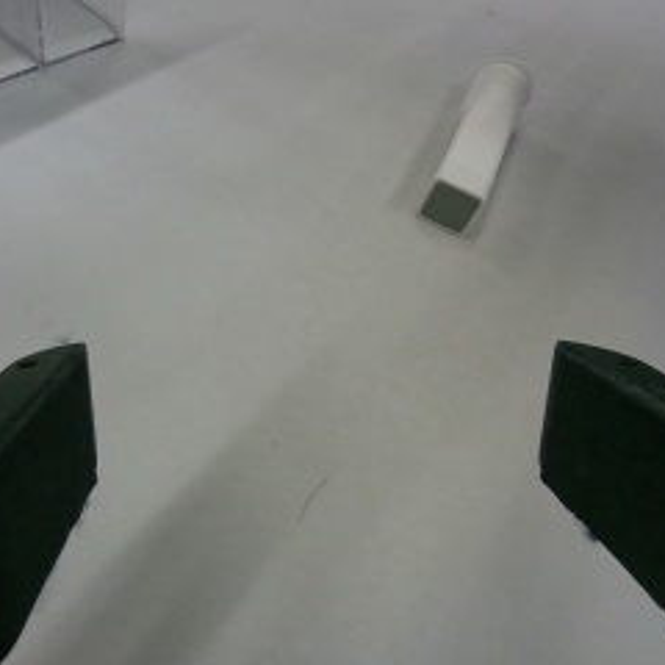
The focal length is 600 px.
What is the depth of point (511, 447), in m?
0.175
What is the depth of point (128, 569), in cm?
13.4
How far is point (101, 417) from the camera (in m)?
0.154
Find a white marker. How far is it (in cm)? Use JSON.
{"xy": [502, 87], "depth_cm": 24.6}
